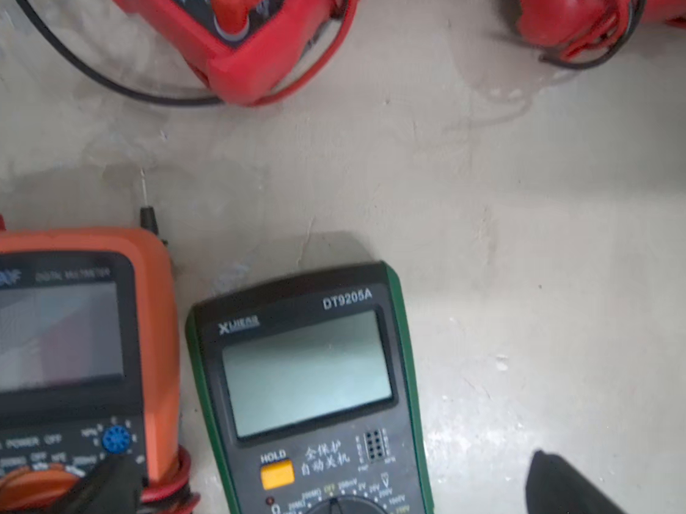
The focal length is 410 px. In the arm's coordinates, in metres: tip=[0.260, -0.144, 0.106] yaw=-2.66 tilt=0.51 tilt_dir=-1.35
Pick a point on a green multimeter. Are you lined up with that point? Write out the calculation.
Green multimeter: at (306, 370)
Going straight down, the gripper lands at: (311, 387)
Gap right in the image ≈ -0.001 m
Gap up in the image ≈ 0.006 m
Image right, in the arm's axes = (cos(yaw), sin(yaw)) = (cos(-2.66), sin(-2.66)) = (-0.886, -0.463)
Image up, in the arm's axes = (-sin(yaw), cos(yaw)) = (0.463, -0.886)
Move = gap right · image right + gap up · image up = -0.001 · (-0.886, -0.463) + 0.006 · (0.463, -0.886) = (0.004, -0.005) m
Target = tip + move = (0.260, -0.144) + (0.004, -0.005) = (0.264, -0.149) m
Length of the move = √(0.004² + (-0.005)²) = 0.006 m
Lined up (within 0.02 m)? 0.006 < 0.02, so yes
